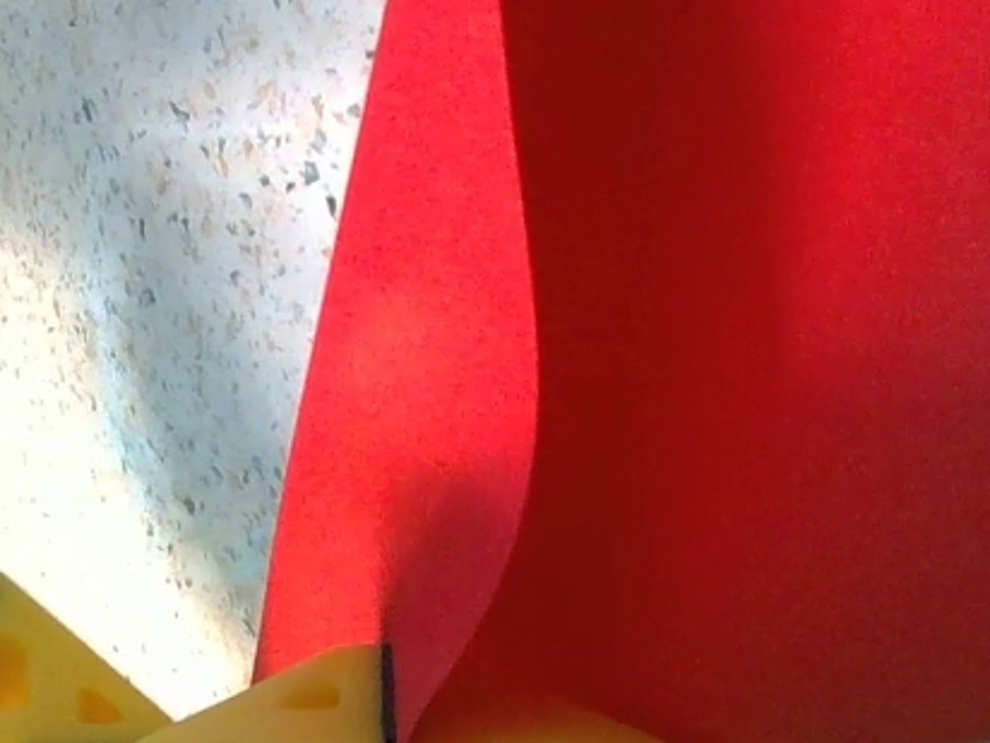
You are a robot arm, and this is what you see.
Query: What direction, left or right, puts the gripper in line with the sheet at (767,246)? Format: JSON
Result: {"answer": "right"}
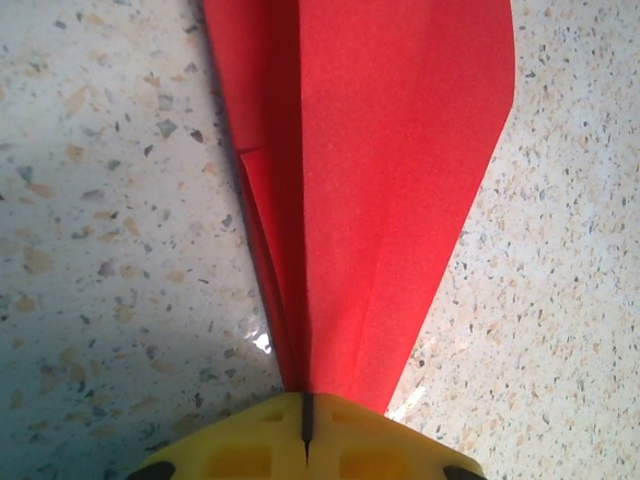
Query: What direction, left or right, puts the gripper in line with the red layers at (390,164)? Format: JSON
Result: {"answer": "right"}
